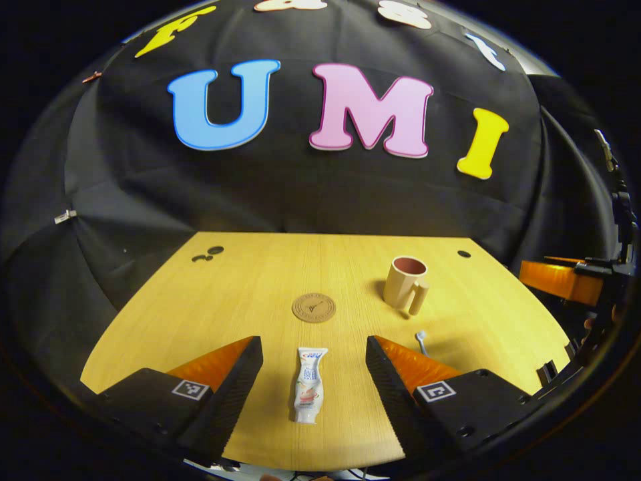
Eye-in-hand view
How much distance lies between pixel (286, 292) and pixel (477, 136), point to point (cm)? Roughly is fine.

81

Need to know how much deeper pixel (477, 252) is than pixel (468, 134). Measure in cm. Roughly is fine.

13

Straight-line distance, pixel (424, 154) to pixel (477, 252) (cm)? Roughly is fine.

44

